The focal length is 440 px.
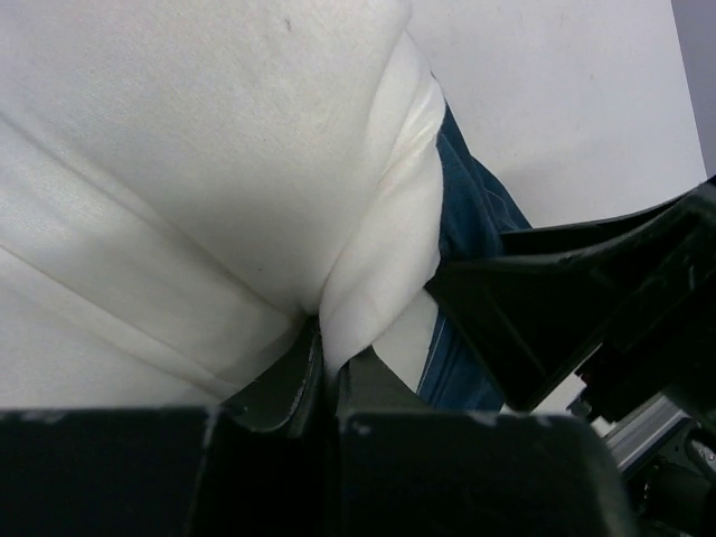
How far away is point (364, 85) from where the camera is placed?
14.9 cm

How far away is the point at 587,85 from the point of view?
441 mm

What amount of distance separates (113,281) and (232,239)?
1.84 inches

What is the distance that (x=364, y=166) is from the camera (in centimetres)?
15.0

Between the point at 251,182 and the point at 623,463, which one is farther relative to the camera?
the point at 623,463

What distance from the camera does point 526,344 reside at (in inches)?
7.09

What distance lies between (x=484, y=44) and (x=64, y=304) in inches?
14.89

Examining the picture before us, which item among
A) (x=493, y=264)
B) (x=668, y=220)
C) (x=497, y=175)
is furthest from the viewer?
(x=497, y=175)

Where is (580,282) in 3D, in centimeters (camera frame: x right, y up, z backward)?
(7.9, -0.3, -15.4)

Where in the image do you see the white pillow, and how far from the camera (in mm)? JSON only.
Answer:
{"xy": [201, 168], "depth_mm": 145}

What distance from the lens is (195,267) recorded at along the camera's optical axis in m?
0.161

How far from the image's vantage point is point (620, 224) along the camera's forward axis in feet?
0.640

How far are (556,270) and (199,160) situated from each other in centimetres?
13.0

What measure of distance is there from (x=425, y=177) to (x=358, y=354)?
0.079 meters

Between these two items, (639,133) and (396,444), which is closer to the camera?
(396,444)

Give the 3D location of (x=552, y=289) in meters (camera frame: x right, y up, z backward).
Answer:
(0.073, -0.006, -0.164)

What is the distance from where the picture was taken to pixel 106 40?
13.7cm

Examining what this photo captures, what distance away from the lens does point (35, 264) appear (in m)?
0.152
